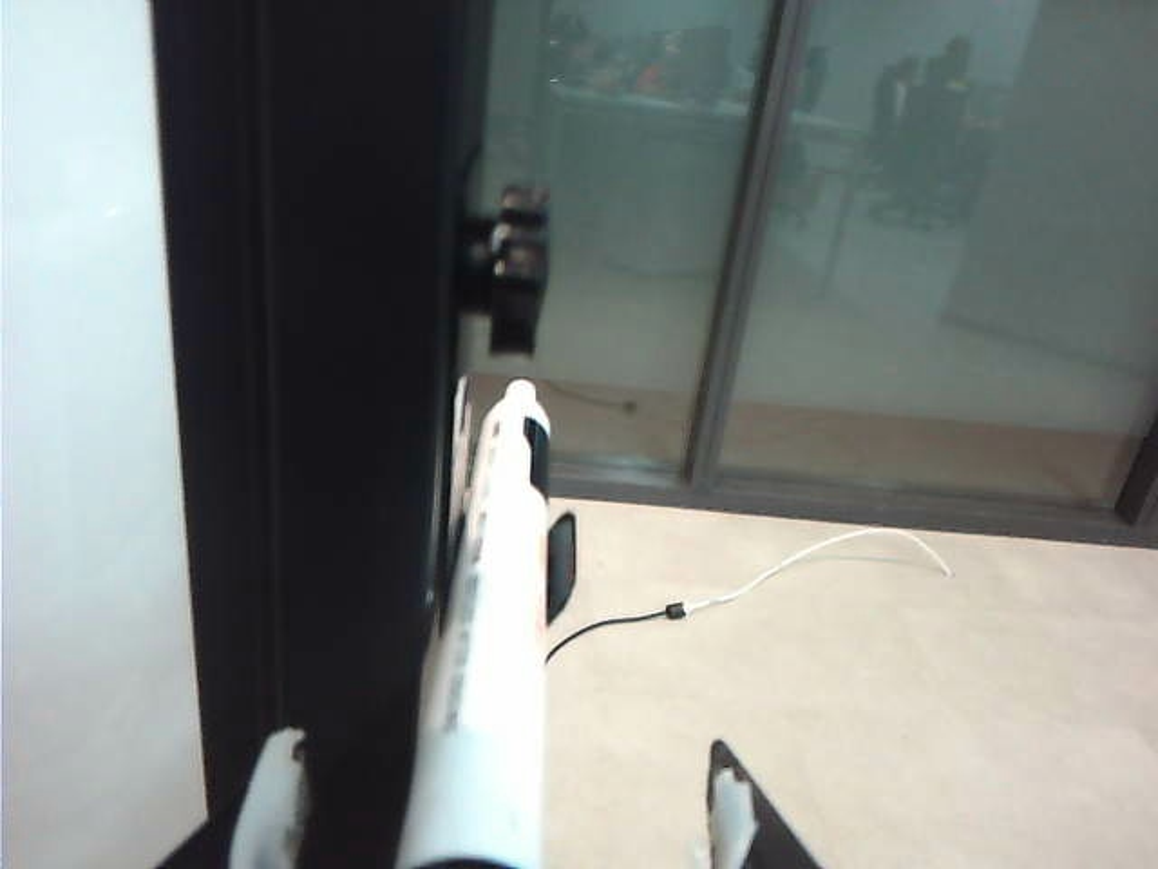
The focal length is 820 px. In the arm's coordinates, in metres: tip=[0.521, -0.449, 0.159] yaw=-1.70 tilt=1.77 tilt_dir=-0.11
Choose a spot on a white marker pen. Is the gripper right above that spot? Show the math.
White marker pen: at (491, 670)
Spot straight below the gripper: (511, 756)
Gap right in the image ≈ -0.004 m
Gap up in the image ≈ 0.013 m
Image right, in the arm's axes = (cos(yaw), sin(yaw)) = (cos(-1.70), sin(-1.70)) = (-0.129, -0.992)
Image up, in the arm's axes = (-sin(yaw), cos(yaw)) = (0.992, -0.129)
Move = gap right × image right + gap up × image up = -0.004 × (-0.129, -0.992) + 0.013 × (0.992, -0.129) = (0.013, 0.002) m
Target = tip + move = (0.521, -0.449) + (0.013, 0.002) = (0.534, -0.447) m
Distance to move = √(0.013² + 0.002²) = 0.013 m
Lined up (within 0.02 m)? 0.013 < 0.02, so yes
